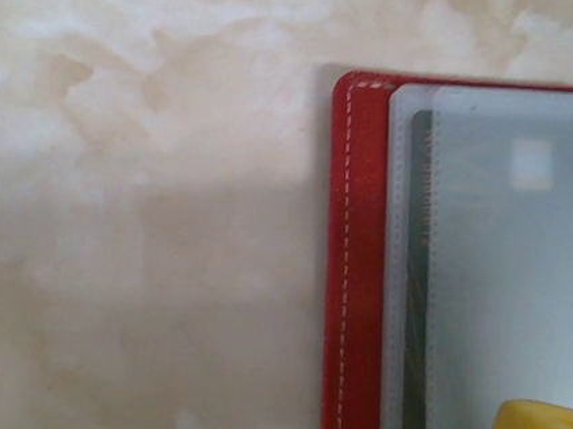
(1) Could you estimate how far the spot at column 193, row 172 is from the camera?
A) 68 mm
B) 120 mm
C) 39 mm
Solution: B)
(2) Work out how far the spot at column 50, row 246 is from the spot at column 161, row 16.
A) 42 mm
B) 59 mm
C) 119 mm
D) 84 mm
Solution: B)
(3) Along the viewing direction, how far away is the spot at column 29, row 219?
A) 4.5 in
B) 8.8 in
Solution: A)
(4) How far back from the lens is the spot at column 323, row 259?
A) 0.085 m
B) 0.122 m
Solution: B)
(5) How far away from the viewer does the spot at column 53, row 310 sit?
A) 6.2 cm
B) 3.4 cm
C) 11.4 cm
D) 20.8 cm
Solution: C)
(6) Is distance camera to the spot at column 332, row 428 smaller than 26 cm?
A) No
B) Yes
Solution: B)
